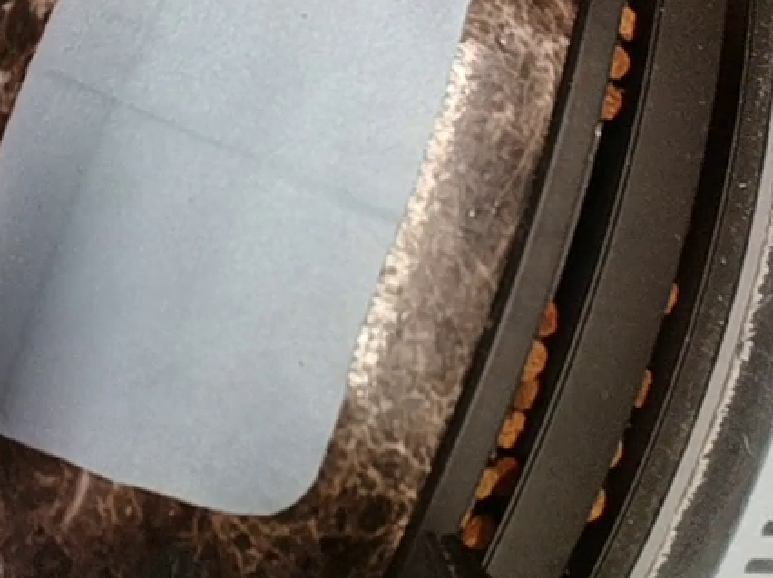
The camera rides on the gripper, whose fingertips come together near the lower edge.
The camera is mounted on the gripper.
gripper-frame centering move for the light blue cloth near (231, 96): left by 14 mm, then up by 67 mm
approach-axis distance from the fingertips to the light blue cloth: 41 mm
